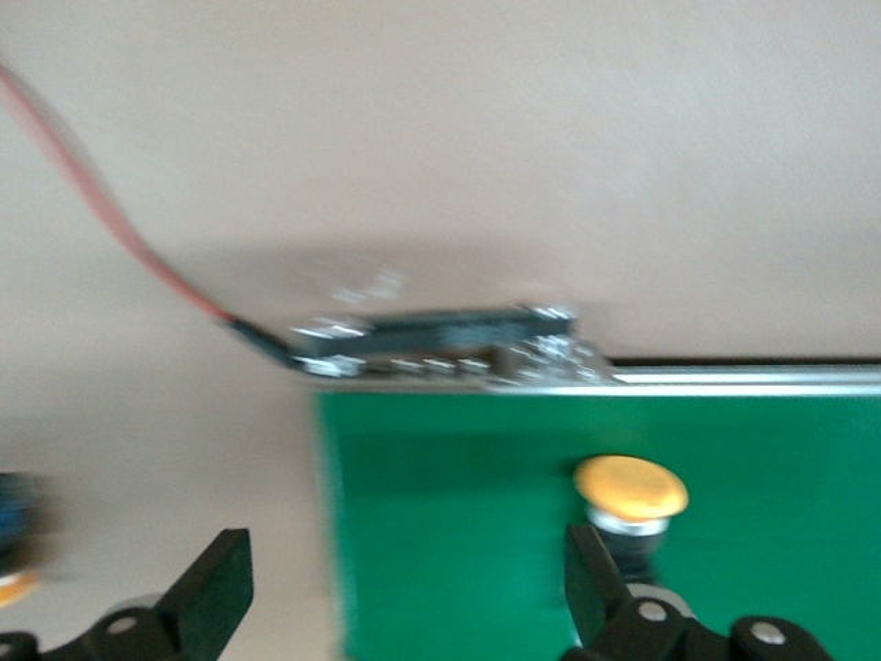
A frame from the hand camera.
The gap from the gripper tips to the yellow button seen at x=628, y=488 is around 11 centimeters.
